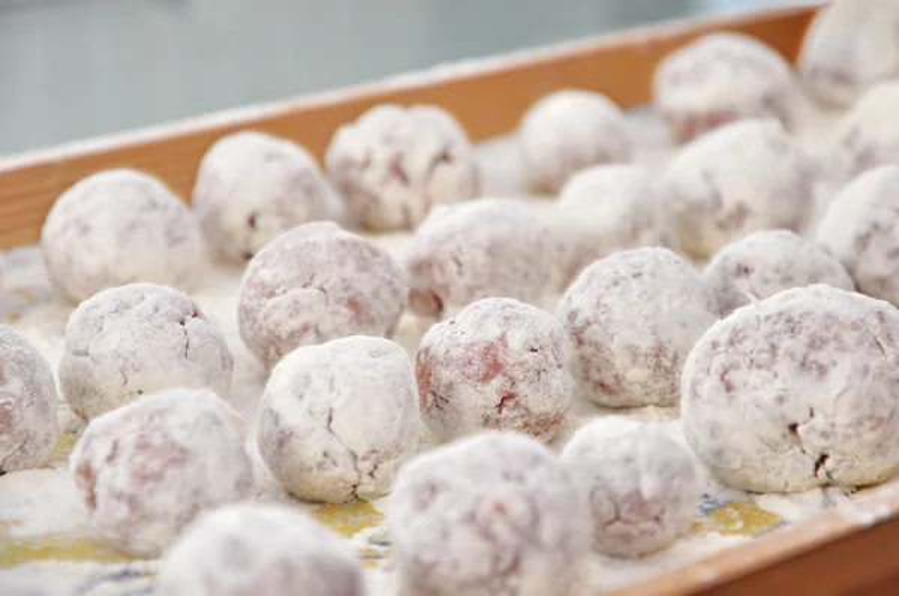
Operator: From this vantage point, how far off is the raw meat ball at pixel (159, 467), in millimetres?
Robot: It's about 420 mm away.
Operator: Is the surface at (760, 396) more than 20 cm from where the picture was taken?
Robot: Yes
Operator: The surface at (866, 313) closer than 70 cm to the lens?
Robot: Yes
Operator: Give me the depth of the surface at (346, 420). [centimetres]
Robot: About 44.6 cm from the camera.
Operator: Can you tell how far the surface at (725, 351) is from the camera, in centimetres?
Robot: Close to 45.2 cm.
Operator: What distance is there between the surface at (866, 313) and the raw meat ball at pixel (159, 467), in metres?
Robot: It's about 0.164 m.
